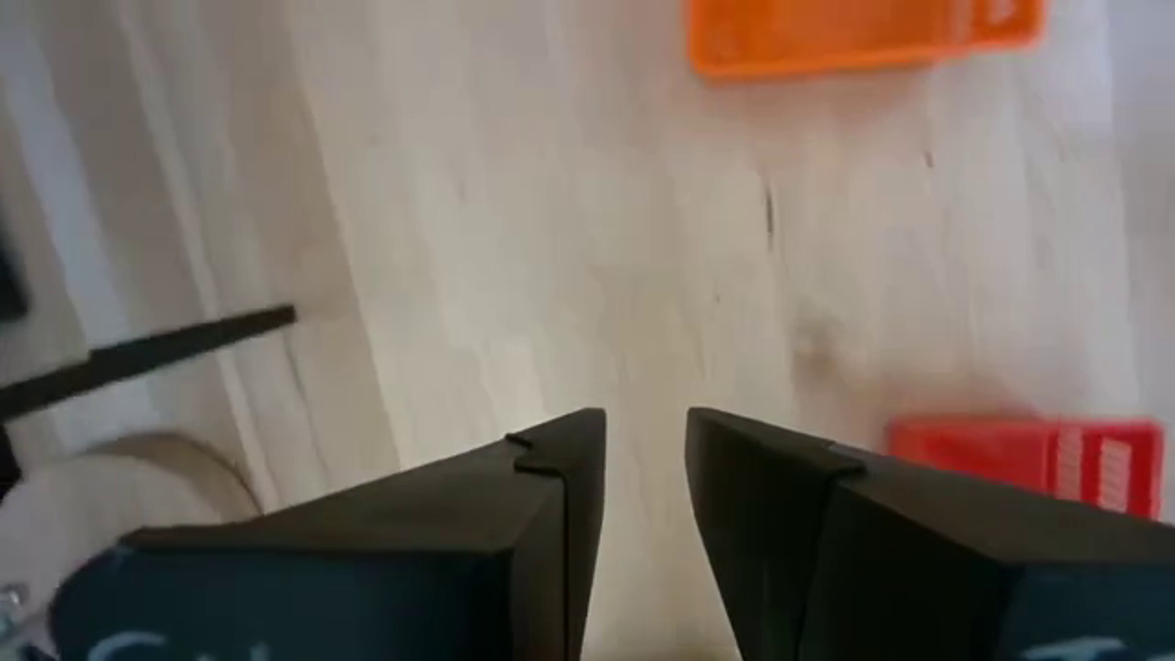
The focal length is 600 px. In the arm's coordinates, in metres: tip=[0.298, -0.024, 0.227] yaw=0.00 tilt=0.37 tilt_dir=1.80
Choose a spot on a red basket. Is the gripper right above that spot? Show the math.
Red basket: pixel (1078, 459)
Going straight down, the gripper lands at: (646, 374)
Offset right in the image ≈ 0.232 m
Offset up in the image ≈ -0.045 m
Image right, in the arm's axes = (cos(yaw), sin(yaw)) = (cos(0.00), sin(0.00)) = (1.000, 0.000)
Image up, in the arm's axes = (-sin(yaw), cos(yaw)) = (0.000, 1.000)
Move = offset right × image right + offset up × image up = 0.232 × (1.000, 0.000) + (-0.045) × (0.000, 1.000) = (0.232, -0.045) m
Target = tip + move = (0.298, -0.024) + (0.232, -0.045) = (0.530, -0.069) m
Length of the move = √(0.232² + (-0.045)²) = 0.236 m
Lined up (within 0.02 m)? 0.236 ≥ 0.02, so no
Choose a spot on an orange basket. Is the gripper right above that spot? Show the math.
Orange basket: pixel (757, 37)
Going straight down, the gripper lands at: (646, 374)
Offset right in the image ≈ 0.060 m
Offset up in the image ≈ 0.182 m
Image right, in the arm's axes = (cos(yaw), sin(yaw)) = (cos(0.00), sin(0.00)) = (1.000, 0.000)
Image up, in the arm's axes = (-sin(yaw), cos(yaw)) = (0.000, 1.000)
Move = offset right × image right + offset up × image up = 0.060 × (1.000, 0.000) + 0.182 × (0.000, 1.000) = (0.060, 0.182) m
Target = tip + move = (0.298, -0.024) + (0.060, 0.182) = (0.358, 0.158) m
Length of the move = √(0.060² + 0.182²) = 0.192 m
Lined up (within 0.02 m)? 0.192 ≥ 0.02, so no
